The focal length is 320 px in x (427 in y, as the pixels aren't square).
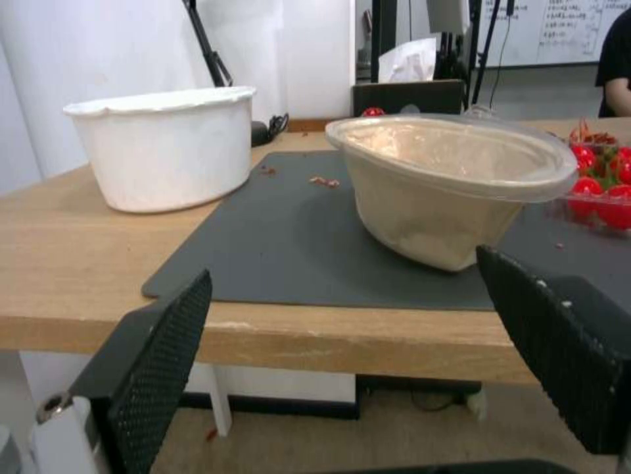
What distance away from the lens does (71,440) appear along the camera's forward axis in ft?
0.199

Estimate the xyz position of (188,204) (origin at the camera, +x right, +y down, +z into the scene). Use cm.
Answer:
(-15.2, -3.2, 38.3)

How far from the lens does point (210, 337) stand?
216 millimetres

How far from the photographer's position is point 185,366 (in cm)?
9.7

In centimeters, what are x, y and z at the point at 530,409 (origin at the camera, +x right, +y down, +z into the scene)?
(77.1, 45.6, 113.2)

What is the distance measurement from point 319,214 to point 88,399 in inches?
11.38

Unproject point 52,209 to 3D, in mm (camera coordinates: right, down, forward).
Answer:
(-344, -29, 413)

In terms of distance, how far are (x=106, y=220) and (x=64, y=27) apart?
0.699 meters

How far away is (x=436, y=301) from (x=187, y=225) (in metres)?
0.266

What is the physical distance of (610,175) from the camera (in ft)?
1.079

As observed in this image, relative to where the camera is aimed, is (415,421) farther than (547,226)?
Yes

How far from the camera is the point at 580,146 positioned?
0.383 metres

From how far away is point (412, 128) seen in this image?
0.335m

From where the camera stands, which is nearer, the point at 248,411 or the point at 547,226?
the point at 547,226

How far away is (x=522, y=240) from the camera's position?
274 millimetres

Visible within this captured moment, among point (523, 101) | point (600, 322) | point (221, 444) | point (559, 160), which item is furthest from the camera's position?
point (523, 101)

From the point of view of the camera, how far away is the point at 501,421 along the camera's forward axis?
110.1 cm

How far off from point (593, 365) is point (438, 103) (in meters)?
0.674

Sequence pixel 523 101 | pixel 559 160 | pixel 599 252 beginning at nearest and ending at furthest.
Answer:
pixel 559 160 → pixel 599 252 → pixel 523 101

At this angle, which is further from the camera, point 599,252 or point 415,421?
point 415,421

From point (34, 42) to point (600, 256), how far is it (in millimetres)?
1186

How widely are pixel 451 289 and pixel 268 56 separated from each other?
686 mm

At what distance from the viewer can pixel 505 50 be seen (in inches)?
89.83
